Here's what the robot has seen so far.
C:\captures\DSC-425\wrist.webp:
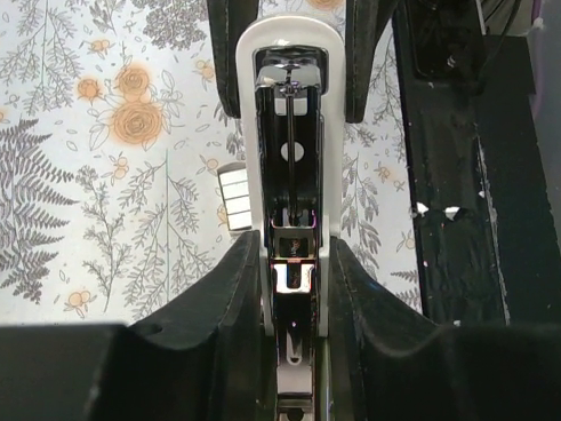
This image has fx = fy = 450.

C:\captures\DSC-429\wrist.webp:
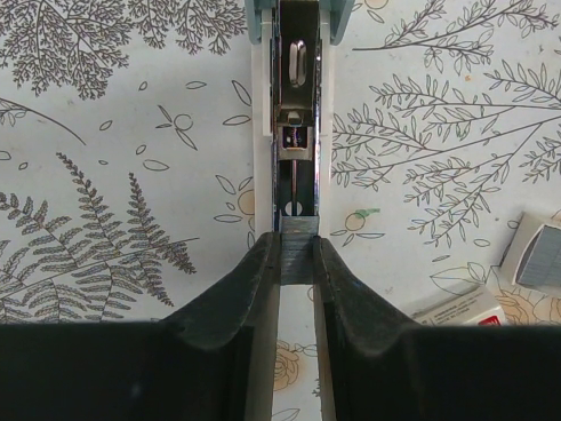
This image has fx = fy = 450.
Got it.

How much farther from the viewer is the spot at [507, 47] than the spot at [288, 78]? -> Just about 3.3 centimetres.
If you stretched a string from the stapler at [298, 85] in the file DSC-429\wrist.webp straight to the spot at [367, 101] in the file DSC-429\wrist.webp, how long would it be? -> 4.8 centimetres
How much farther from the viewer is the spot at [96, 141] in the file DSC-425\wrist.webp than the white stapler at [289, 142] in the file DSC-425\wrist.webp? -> The spot at [96, 141] in the file DSC-425\wrist.webp sits 26.4 centimetres further back.
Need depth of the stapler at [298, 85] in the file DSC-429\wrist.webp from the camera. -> It's 13.2 centimetres away.
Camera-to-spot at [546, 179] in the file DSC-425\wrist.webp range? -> 38.4 centimetres.
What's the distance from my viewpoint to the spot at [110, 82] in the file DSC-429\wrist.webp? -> Depth: 16.7 centimetres.
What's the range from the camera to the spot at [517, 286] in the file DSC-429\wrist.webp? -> About 19.9 centimetres from the camera.
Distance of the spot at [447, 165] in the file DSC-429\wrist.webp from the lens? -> Close to 17.9 centimetres.
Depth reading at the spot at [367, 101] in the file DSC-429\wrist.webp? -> 17.0 centimetres, roughly.
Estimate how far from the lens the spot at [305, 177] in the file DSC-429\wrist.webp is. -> The spot at [305, 177] in the file DSC-429\wrist.webp sits about 15.1 centimetres away.
